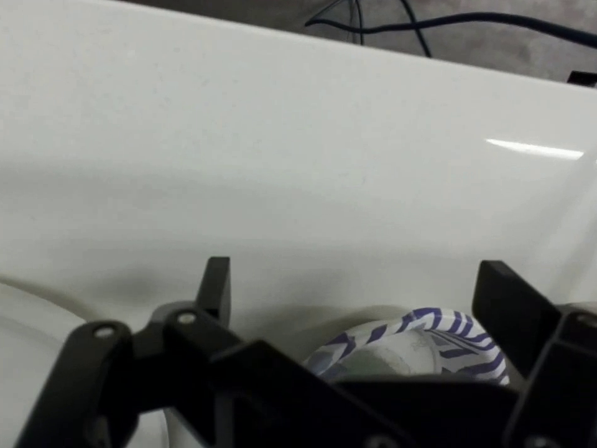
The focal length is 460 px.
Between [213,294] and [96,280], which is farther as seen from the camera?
[96,280]

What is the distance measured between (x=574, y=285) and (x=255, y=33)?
0.258 meters

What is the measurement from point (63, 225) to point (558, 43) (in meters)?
1.365

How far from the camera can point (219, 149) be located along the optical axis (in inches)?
7.72

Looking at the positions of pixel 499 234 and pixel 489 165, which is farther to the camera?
pixel 499 234

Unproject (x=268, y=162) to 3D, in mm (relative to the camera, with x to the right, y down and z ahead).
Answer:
(-14, -28, 206)

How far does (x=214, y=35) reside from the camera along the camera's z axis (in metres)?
0.178

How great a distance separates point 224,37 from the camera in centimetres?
17.9

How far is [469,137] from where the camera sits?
0.770ft

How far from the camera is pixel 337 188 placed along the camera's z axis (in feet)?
0.730

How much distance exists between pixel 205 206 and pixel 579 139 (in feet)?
0.668

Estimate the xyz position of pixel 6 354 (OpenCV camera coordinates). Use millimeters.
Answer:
(-136, 61, 202)

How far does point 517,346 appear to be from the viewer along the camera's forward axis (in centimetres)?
13.8

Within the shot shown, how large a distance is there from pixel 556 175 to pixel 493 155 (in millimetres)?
47

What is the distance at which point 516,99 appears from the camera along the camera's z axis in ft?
0.769

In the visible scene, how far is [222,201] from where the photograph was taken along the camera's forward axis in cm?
20.6

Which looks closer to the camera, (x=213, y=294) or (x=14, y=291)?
(x=213, y=294)

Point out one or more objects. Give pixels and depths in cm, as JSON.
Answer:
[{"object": "plate", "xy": [470, 342], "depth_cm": 24.4}, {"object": "white desk", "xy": [237, 156], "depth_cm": 20.0}]
